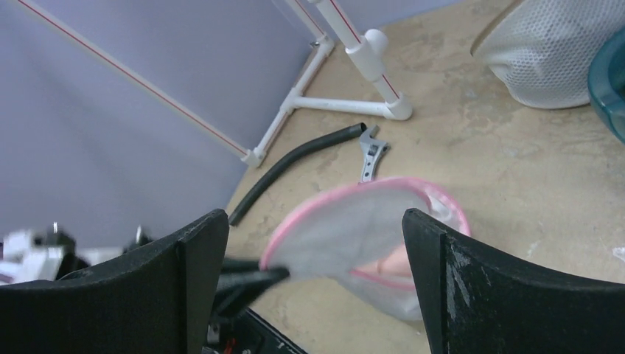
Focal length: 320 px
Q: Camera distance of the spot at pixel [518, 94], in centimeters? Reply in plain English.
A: The spot at pixel [518, 94] lies at roughly 42.0 cm from the camera.
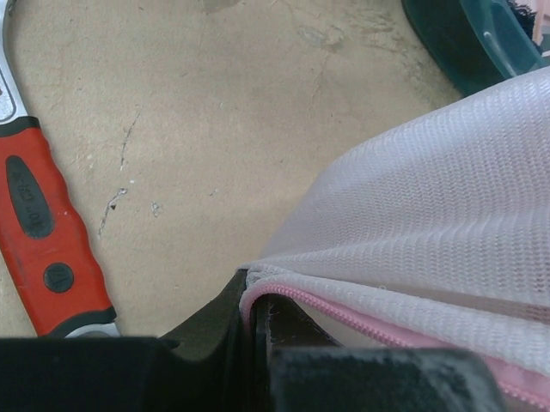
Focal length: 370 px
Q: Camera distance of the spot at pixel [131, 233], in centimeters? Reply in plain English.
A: The spot at pixel [131, 233] lies at roughly 20.4 cm from the camera.
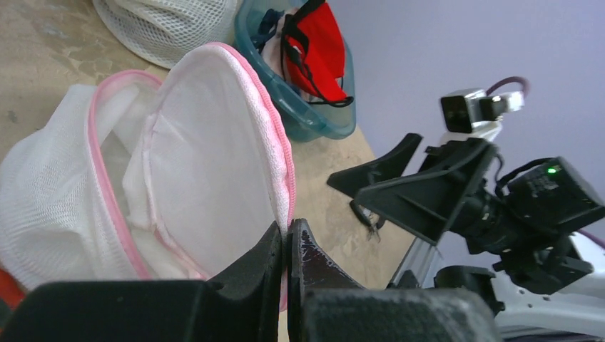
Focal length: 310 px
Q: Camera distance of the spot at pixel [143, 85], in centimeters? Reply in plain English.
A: The spot at pixel [143, 85] lies at roughly 24.0 cm from the camera.
